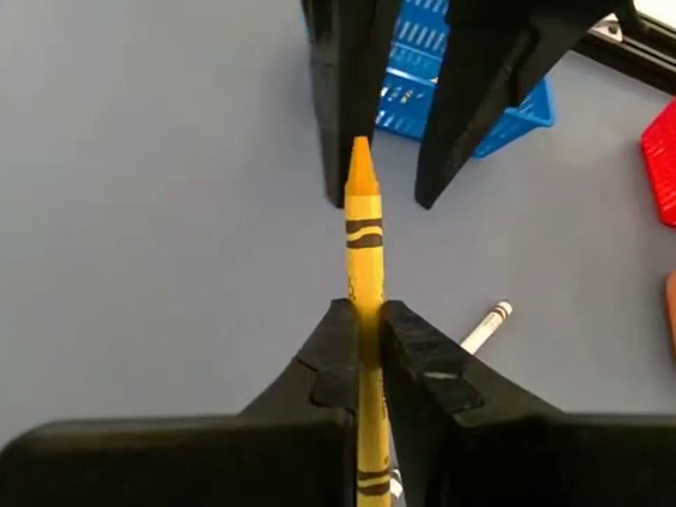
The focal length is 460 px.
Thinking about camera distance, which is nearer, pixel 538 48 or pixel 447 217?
pixel 538 48

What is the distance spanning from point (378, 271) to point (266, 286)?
0.474 ft

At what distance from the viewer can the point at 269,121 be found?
0.287m

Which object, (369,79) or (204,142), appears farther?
(204,142)

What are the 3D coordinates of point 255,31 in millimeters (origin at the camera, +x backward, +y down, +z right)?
(-317, -155, -58)

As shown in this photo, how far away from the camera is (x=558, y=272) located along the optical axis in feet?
1.012

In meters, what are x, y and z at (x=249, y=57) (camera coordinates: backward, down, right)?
(-0.305, -0.132, -0.059)

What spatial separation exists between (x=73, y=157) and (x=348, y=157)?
0.634 feet

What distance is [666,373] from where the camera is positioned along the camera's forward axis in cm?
30.1

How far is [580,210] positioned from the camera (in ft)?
1.117

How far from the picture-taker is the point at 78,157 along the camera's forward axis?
0.782ft

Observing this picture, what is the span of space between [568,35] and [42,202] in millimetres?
233

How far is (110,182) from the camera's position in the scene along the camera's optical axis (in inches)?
9.37

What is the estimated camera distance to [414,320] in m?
0.096

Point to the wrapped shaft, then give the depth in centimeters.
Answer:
(362, 299), 10.5 centimeters

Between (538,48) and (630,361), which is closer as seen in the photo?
(538,48)

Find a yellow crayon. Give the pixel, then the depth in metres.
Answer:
(362, 231), 0.103 metres

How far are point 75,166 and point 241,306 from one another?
4.52 inches

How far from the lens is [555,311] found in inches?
11.57
